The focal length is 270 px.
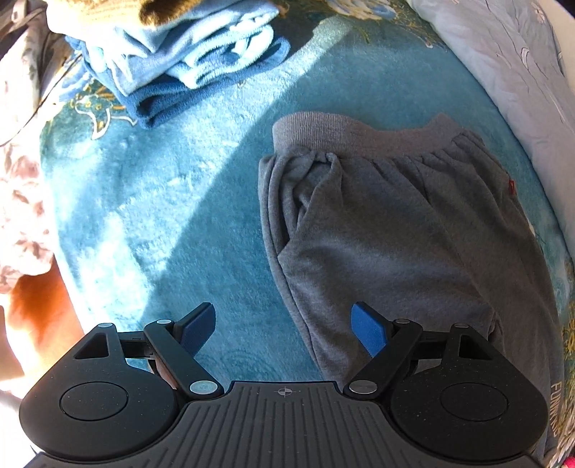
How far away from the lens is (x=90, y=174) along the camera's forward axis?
0.203m

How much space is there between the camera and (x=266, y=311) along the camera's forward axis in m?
0.208

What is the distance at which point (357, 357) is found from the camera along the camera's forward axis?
0.182 m

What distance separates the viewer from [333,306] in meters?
0.189

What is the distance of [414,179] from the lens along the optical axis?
0.243m

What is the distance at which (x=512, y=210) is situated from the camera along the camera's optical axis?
260 millimetres

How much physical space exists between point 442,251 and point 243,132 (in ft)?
0.726

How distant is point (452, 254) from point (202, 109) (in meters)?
0.287

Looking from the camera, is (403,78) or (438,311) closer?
(438,311)

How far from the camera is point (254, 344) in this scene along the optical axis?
0.660 ft

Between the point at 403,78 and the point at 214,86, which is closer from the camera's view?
the point at 214,86

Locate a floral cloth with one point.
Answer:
(18, 179)

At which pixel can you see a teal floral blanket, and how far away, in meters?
(162,216), 0.210 meters

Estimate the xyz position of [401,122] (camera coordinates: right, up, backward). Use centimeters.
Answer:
(13.8, 14.5, -28.1)

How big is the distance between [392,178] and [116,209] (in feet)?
0.829

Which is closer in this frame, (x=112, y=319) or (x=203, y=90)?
(x=112, y=319)

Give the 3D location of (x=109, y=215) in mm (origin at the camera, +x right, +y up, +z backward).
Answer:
(-157, 24, -201)

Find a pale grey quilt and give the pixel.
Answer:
[509,72]

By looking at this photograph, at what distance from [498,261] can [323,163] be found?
0.246m

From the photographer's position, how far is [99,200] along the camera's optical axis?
7.91 inches
